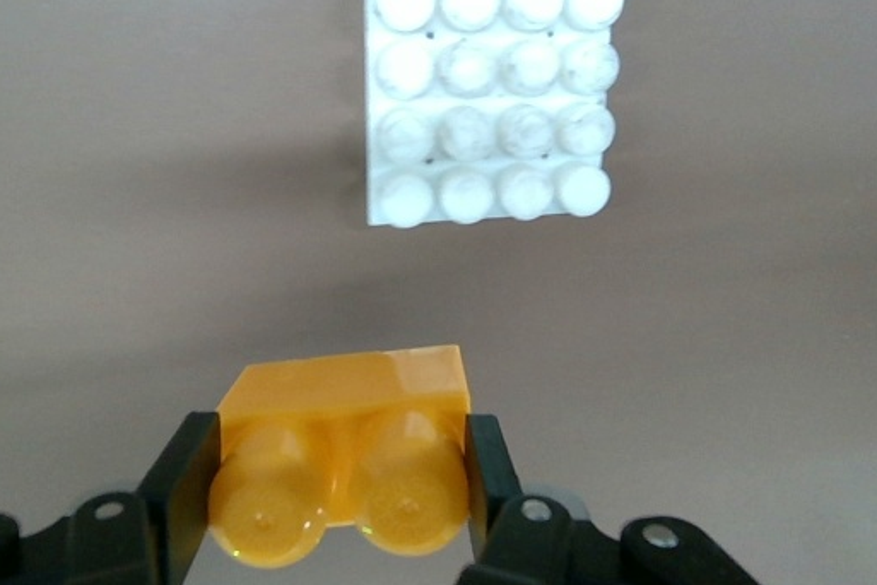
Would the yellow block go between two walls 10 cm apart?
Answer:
yes
